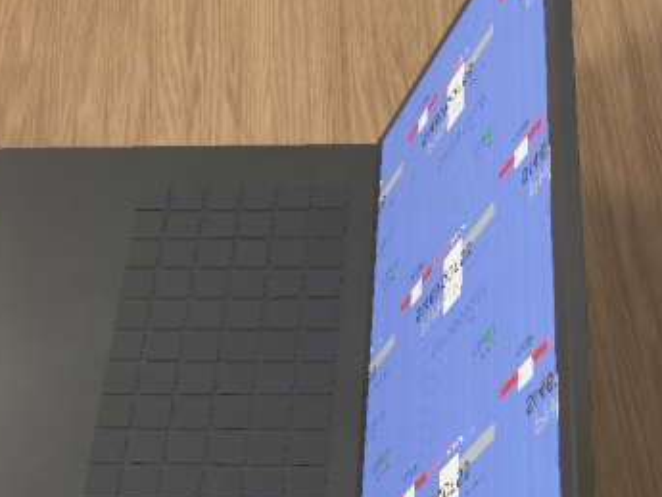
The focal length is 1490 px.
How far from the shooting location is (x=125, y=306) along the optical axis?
2.448ft

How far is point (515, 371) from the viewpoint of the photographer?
0.532 metres

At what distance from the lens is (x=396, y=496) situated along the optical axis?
61.7 cm

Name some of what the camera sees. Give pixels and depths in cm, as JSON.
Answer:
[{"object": "laptop", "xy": [254, 413], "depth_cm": 70.1}]

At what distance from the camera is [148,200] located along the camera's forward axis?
2.585 ft

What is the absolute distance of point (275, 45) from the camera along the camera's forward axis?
871 millimetres

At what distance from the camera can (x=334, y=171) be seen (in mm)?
790

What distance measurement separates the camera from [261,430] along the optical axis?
695mm
